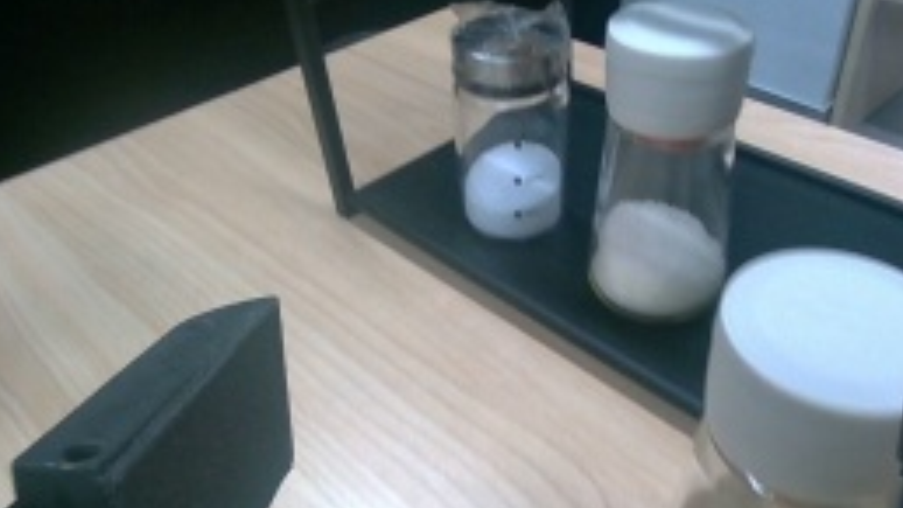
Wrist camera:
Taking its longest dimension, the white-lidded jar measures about 0.14 m.
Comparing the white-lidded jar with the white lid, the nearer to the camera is the white lid.
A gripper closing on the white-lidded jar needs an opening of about 0.05 m.
